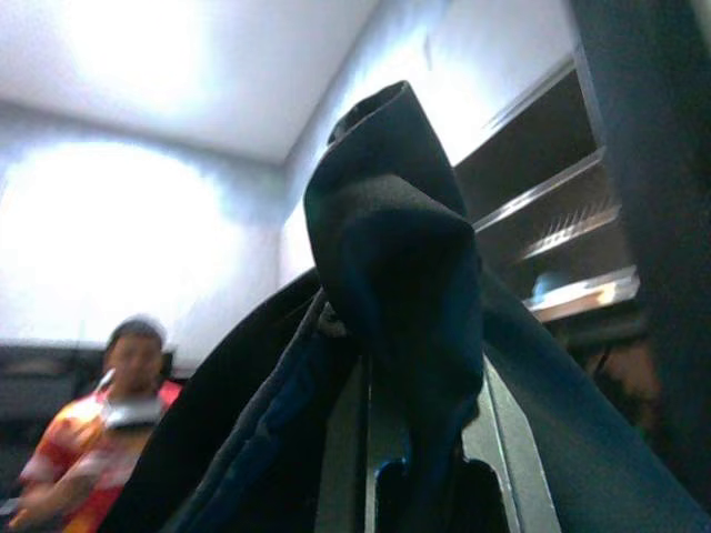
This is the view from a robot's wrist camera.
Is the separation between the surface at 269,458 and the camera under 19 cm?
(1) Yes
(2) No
(1)
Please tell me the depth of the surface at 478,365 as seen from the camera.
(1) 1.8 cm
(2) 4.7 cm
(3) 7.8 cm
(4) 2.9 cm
(3)
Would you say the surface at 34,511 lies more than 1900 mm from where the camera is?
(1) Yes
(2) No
(2)
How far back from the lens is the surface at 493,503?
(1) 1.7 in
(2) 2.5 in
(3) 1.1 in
(2)
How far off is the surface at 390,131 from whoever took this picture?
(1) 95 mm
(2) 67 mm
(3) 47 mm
(1)
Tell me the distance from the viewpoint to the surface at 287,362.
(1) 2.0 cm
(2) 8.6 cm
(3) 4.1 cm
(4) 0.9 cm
(2)
